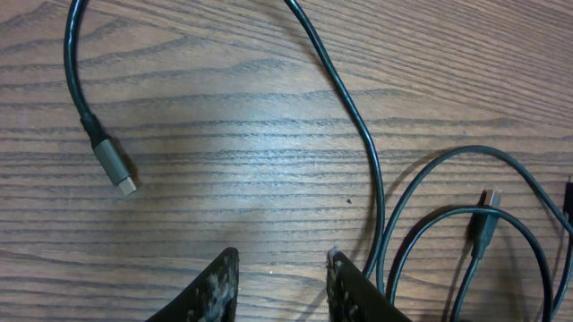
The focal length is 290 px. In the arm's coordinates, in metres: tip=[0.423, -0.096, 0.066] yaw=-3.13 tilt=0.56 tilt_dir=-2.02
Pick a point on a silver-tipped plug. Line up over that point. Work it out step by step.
Silver-tipped plug: at (106, 152)
Spot straight below the gripper: (250, 226)
Gap right in the picture ≈ -0.072 m
Gap up in the picture ≈ 0.039 m
Picture right, in the arm's axes = (cos(yaw), sin(yaw)) = (cos(-3.13), sin(-3.13)) = (-1.000, -0.012)
Picture up, in the arm's axes = (-sin(yaw), cos(yaw)) = (0.012, -1.000)
Move = gap right * picture right + gap up * picture up = -0.072 * (-1.000, -0.012) + 0.039 * (0.012, -1.000) = (0.072, -0.038) m
Goal = tip + move = (0.423, -0.096) + (0.072, -0.038) = (0.495, -0.134) m
Distance to move = sqrt(0.072^2 + (-0.038)^2) = 0.081 m
Lined up already (within 0.02 m)? 0.081 >= 0.02, so no
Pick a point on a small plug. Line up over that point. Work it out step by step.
Small plug: at (484, 222)
Spot straight below the gripper: (250, 226)
Gap right in the picture ≈ 0.164 m
Gap up in the picture ≈ -0.004 m
Picture right, in the arm's axes = (cos(yaw), sin(yaw)) = (cos(-3.13), sin(-3.13)) = (-1.000, -0.012)
Picture up, in the arm's axes = (-sin(yaw), cos(yaw)) = (0.012, -1.000)
Move = gap right * picture right + gap up * picture up = 0.164 * (-1.000, -0.012) + (-0.004) * (0.012, -1.000) = (-0.164, 0.002) m
Goal = tip + move = (0.423, -0.096) + (-0.164, 0.002) = (0.259, -0.094) m
Distance to move = sqrt((-0.164)^2 + 0.002^2) = 0.164 m
Lined up already (within 0.02 m)? 0.164 >= 0.02, so no
